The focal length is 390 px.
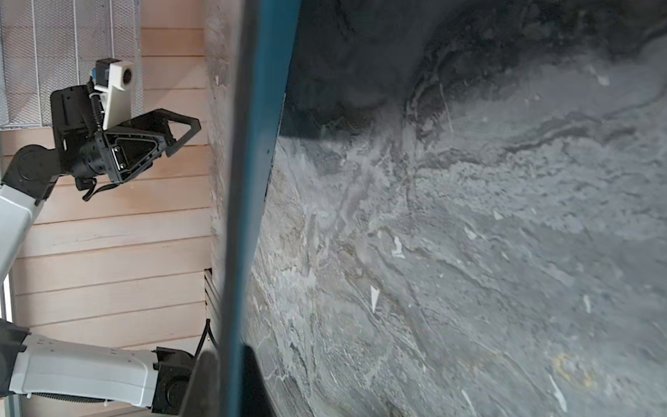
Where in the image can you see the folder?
[264, 76]

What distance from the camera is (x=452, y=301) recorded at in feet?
0.824

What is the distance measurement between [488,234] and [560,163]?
1.81 inches

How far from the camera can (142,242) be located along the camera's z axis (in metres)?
0.813

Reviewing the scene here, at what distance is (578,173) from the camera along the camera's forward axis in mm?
185

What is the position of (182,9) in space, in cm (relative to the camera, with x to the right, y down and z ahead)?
(-31.4, -39.5, 74.4)

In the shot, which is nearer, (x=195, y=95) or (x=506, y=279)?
(x=506, y=279)

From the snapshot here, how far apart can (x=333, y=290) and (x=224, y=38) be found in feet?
1.420

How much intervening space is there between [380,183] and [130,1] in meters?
0.593

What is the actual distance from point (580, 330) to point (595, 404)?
26 millimetres

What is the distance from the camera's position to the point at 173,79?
0.768 m

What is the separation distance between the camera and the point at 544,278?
0.204m

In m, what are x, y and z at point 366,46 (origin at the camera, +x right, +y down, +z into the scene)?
(0.022, -0.107, 0.283)

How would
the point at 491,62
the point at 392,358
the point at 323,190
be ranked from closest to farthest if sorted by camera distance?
1. the point at 491,62
2. the point at 392,358
3. the point at 323,190

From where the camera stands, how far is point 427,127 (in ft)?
0.810

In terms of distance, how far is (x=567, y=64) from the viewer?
0.181 metres

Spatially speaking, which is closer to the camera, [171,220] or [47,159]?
[47,159]

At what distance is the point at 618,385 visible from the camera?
7.52 inches
